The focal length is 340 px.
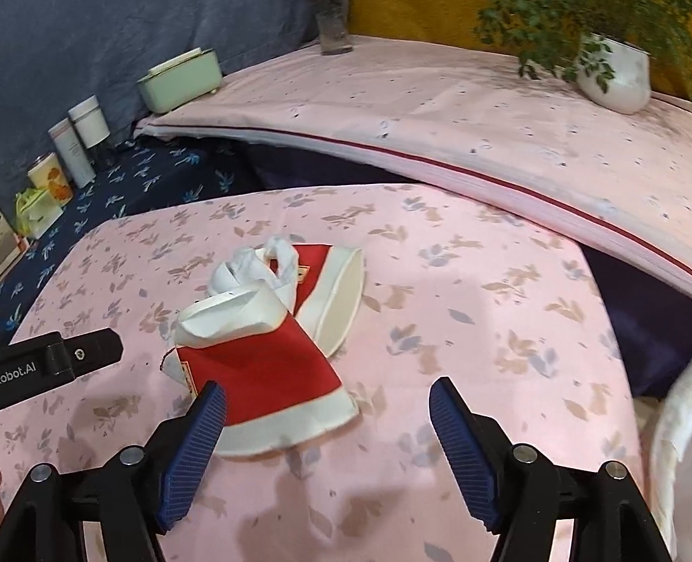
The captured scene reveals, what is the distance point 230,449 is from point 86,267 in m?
0.37

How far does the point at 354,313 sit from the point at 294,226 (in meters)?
0.12

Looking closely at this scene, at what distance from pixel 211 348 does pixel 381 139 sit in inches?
11.68

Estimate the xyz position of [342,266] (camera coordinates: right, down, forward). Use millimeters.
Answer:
(-2, -9, 225)

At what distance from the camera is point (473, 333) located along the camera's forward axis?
8.67 inches

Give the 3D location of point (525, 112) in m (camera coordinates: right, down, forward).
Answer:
(0.255, -0.240, 0.398)

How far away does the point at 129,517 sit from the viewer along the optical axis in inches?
1.88

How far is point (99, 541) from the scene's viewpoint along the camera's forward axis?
0.14 m

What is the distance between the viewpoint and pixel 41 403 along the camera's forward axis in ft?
0.73

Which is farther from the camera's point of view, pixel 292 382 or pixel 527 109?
pixel 527 109

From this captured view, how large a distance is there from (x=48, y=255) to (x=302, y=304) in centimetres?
58.3

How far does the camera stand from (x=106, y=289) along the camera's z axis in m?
0.32

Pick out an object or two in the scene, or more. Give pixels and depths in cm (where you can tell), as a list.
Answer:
- potted plant (610, 70)
- flower vase (334, 25): 79.7 cm
- green box (182, 78): 62.6 cm

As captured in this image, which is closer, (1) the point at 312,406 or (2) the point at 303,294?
(1) the point at 312,406

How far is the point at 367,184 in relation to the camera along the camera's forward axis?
36.9cm

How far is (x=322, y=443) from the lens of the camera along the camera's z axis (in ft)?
0.60

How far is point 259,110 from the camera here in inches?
18.73

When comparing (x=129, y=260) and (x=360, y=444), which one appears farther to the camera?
(x=129, y=260)
